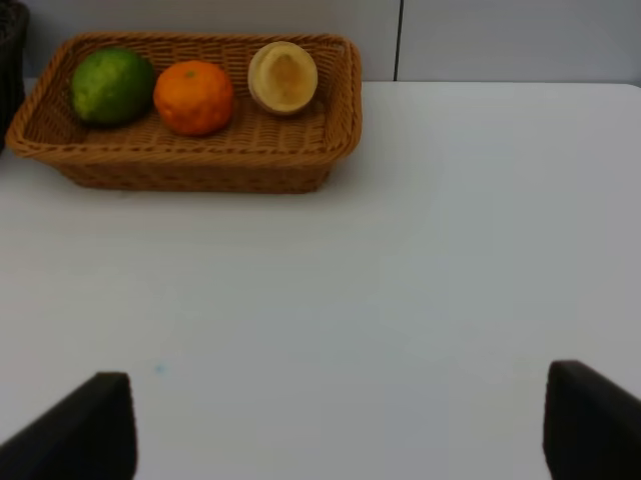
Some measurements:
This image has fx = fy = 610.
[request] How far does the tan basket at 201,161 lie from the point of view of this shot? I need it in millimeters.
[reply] Approximately 534 mm
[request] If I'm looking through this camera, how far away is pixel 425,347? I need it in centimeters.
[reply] Approximately 47.0 cm
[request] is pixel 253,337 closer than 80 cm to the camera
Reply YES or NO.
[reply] YES
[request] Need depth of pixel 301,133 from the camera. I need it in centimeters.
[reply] Approximately 66.2 cm
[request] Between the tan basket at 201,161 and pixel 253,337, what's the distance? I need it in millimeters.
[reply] Approximately 165 mm
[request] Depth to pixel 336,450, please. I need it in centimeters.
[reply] Approximately 40.9 cm
